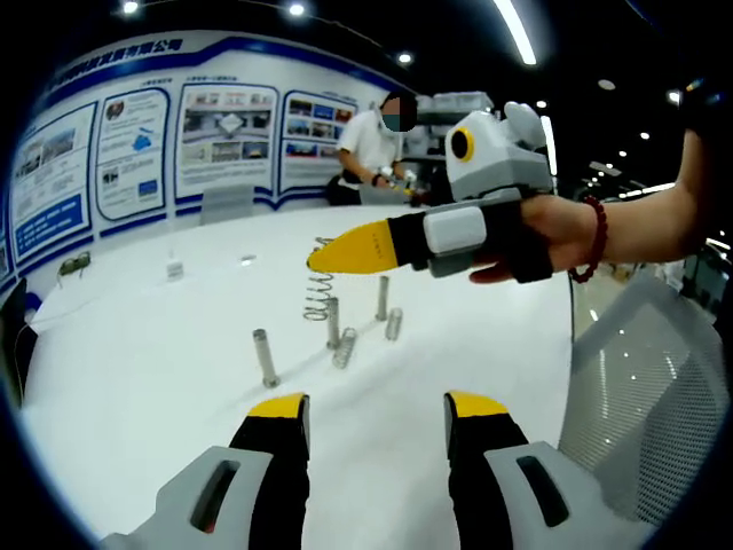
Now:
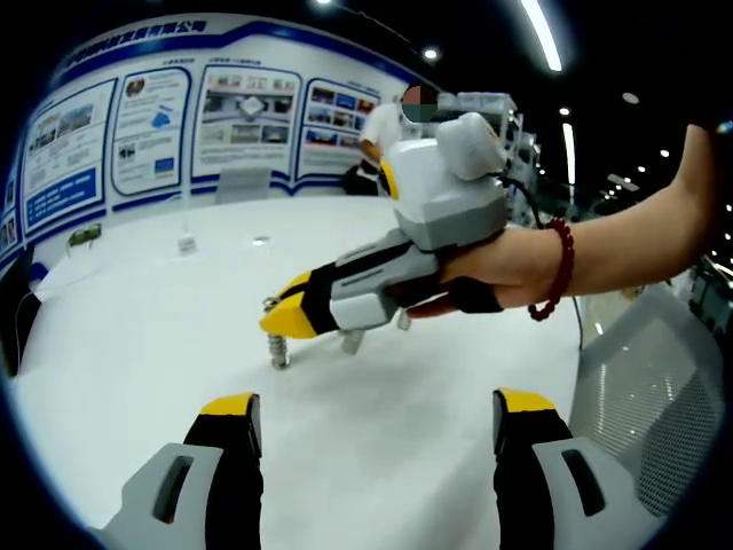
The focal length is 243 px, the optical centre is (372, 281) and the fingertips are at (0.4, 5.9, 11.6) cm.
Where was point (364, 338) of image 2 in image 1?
[353, 351]
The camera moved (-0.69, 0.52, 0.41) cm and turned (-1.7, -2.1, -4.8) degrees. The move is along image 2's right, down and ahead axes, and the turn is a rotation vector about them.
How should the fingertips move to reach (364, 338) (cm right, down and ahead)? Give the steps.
Match in image 1: (353, 351)
Lens distortion: small
Without the rotation = (353, 351) rotated by (1.7, 2.1, 4.8) degrees = (357, 342)
Parallax in x = 357 - 364 = -7 px, too small to triangulate
Depth by eye ~ 25.2 cm
Right of the camera = (x - centre x) * depth / focal length = (364 - 372) * 25.2 / 243 = -0.8 cm
Down from the camera = (y - centre y) * depth / focal length = (338 - 281) * 25.2 / 243 = 5.9 cm
Offset = (right, down, depth) - fingertips = (-0.8, 5.9, 25.2) - (0.4, 5.9, 11.6) = (-1.2, 0.0, 13.6) cm
Would closing now pinch that exact spot? no
